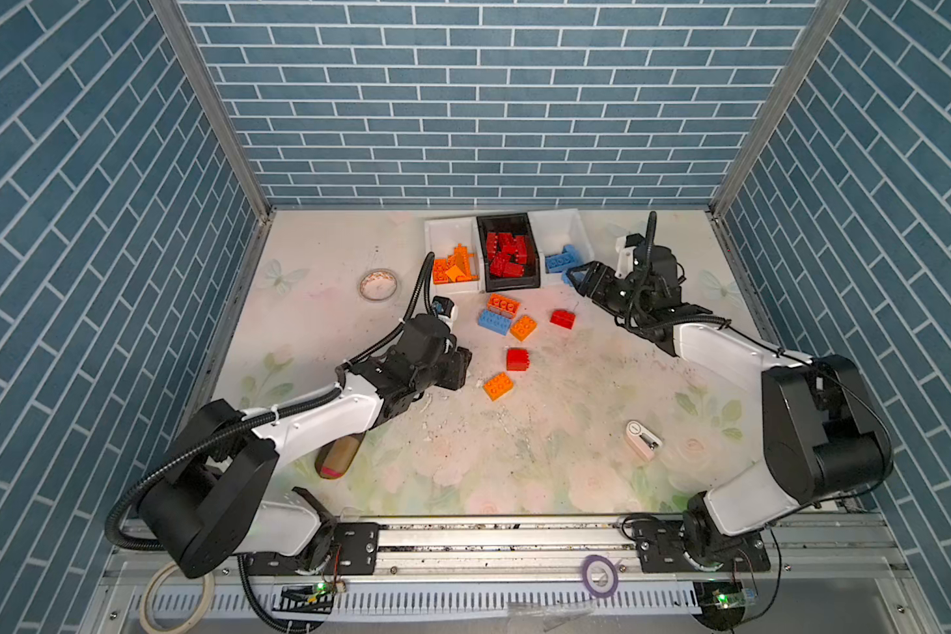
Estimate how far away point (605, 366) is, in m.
0.959
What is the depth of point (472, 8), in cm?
87.9
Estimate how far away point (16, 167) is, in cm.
58.9
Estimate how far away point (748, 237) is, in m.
1.169
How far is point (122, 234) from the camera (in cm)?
77.1
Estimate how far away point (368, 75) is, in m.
0.983
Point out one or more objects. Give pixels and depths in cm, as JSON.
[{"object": "red curved lego", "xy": [558, 317], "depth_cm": 102.0}, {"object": "purple tape ring", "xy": [600, 577], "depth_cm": 73.1}, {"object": "white pink small device", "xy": [642, 439], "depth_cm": 84.6}]
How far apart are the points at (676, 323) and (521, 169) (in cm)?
61.9
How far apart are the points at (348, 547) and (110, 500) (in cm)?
37.8
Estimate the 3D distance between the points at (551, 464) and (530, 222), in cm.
51.0
